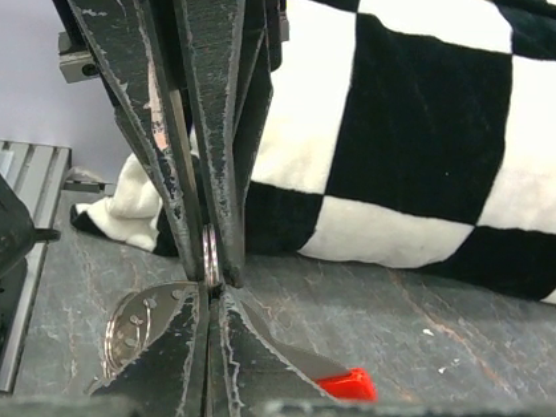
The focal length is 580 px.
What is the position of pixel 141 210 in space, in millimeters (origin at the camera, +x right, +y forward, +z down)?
(-137, 563, 2)

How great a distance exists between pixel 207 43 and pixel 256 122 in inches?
1.95

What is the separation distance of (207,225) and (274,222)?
379mm

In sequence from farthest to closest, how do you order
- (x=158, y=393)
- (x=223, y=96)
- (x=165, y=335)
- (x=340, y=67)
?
(x=340, y=67), (x=223, y=96), (x=165, y=335), (x=158, y=393)

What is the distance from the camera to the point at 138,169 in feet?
1.83

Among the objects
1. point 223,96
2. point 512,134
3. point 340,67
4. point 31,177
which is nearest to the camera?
point 223,96

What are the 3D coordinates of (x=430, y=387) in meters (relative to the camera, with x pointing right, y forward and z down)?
(0.136, 0.526, 0.161)

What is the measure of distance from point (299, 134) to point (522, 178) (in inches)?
8.22

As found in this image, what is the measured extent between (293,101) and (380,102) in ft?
0.24

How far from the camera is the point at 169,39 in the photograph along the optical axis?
148mm

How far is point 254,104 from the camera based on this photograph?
0.19 m

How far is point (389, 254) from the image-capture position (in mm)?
577

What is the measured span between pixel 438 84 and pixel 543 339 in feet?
0.98

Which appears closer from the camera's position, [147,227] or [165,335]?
[165,335]

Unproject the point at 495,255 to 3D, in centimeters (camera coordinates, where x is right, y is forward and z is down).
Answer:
(21.4, 59.4, 4.8)

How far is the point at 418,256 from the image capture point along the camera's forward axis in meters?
0.58

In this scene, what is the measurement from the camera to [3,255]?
1.205ft

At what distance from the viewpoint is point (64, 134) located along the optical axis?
68.7cm

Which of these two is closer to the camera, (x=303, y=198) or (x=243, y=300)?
(x=303, y=198)

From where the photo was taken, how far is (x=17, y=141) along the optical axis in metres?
0.68

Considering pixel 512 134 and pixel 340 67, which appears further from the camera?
pixel 512 134

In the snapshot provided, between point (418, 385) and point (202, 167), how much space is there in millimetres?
434

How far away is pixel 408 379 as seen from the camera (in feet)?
1.73
